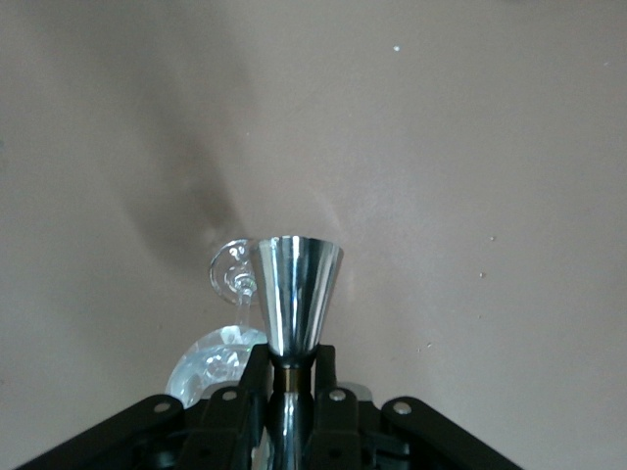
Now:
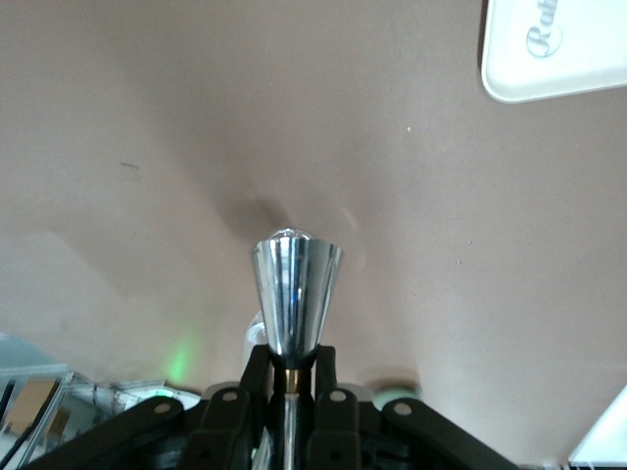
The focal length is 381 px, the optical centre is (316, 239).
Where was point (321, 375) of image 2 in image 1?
on the gripper
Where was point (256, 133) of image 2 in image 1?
[185, 68]
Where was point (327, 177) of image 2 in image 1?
[292, 139]
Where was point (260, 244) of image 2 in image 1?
moved
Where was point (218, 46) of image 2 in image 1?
out of view
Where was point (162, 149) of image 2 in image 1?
[41, 105]
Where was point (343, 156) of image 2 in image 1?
[311, 99]
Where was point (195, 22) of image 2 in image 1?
out of view
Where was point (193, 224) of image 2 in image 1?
[95, 247]
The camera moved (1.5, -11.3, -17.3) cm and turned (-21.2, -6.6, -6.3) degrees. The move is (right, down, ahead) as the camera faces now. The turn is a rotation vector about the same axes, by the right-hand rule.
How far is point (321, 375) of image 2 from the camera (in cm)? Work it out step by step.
In image 1: it moves with the camera, so can't triangulate
Estimated depth ~ 13.5 cm
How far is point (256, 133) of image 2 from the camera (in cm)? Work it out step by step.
In image 1: (185, 68)
Lens distortion: small
With the camera's turn undone = (185, 68) rotated by (21.2, 6.6, 6.3) degrees = (235, -152)
Parallax in y = -152 - 133 = -285 px
Pixels from centre = -152 - 239 = -391 px
Depth = (focal length * move down - pixels from centre * move ahead) / parallax = (381 * (-11.3) - (-391) * (-17.3)) / (-285) = (-4305.3 - 6764.3) / (-285) = -11069.6 / (-285) = 38.8 cm
